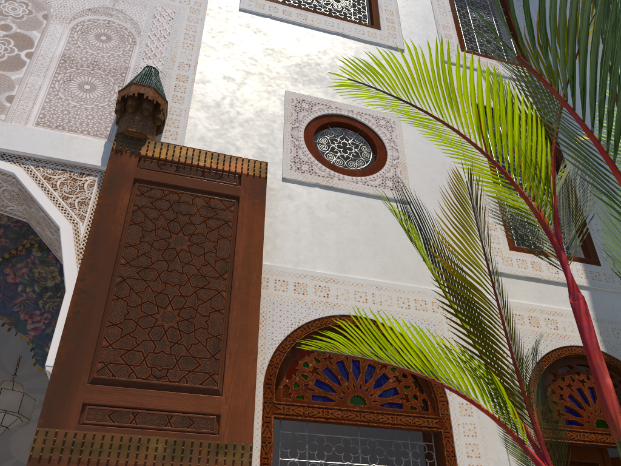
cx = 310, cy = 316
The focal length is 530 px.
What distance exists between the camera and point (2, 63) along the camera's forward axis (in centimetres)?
208

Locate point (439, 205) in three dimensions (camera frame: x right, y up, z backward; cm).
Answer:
(56, 49, -233)

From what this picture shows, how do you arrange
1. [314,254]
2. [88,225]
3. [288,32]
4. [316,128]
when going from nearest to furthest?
1. [88,225]
2. [314,254]
3. [316,128]
4. [288,32]

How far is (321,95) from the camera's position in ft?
8.21

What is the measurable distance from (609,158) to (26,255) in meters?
1.93

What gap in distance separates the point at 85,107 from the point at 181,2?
0.90 meters

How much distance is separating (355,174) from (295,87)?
1.84 feet

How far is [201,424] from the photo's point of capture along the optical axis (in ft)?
4.96

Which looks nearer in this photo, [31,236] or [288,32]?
[31,236]

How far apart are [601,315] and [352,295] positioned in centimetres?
111

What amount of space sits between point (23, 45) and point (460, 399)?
2.21m

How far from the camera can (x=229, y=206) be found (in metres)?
1.94

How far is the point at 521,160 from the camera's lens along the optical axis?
1634mm

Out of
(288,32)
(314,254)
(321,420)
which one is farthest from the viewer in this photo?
(288,32)

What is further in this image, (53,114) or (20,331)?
(53,114)

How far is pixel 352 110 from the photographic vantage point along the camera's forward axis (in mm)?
2498

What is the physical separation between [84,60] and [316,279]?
4.46 ft

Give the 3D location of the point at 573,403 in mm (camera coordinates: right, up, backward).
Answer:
(987, -326, -1995)

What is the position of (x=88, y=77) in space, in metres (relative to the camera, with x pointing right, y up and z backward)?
(-0.90, 0.97, -2.16)

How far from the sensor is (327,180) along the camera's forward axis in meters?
2.22

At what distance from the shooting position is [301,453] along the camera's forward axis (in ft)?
13.1

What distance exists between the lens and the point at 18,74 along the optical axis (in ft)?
6.81
